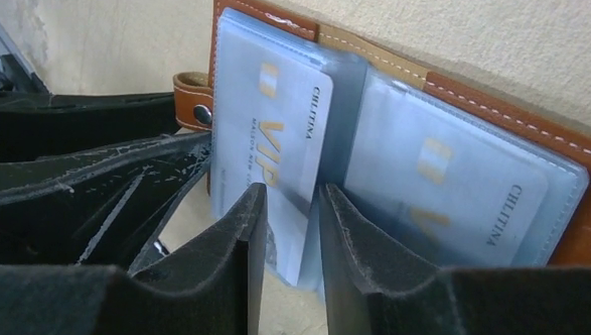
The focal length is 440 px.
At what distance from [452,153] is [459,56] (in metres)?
0.026

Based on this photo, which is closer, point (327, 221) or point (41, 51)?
point (327, 221)

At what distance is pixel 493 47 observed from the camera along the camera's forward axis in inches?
4.14

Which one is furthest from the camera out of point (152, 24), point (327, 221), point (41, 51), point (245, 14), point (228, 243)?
point (41, 51)

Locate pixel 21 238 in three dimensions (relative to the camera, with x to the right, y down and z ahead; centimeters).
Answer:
(-9.6, 2.5, 15.4)

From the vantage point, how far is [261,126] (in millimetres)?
158

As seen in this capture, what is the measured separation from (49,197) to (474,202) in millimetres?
136

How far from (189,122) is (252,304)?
0.106 m

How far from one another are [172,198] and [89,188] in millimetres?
35

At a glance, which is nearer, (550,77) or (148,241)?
(550,77)

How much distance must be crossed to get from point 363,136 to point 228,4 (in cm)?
8.0

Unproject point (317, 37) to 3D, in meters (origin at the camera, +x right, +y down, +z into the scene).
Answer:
(0.007, -0.043, 0.143)

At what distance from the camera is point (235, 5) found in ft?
0.539

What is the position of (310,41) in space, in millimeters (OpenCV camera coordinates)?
(5, -41, 141)

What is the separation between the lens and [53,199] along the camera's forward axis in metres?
0.152

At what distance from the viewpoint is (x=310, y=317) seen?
0.197 meters

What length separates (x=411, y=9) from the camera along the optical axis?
0.118m

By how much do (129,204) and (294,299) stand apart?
8.4 cm

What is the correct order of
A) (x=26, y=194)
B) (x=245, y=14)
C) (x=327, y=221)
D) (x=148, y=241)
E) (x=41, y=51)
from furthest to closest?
(x=41, y=51) > (x=148, y=241) > (x=245, y=14) > (x=26, y=194) > (x=327, y=221)

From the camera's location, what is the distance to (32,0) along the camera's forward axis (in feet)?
1.189

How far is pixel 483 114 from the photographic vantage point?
10.7 centimetres

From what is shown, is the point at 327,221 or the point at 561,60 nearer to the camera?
the point at 561,60

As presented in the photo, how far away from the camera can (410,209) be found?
0.125 m
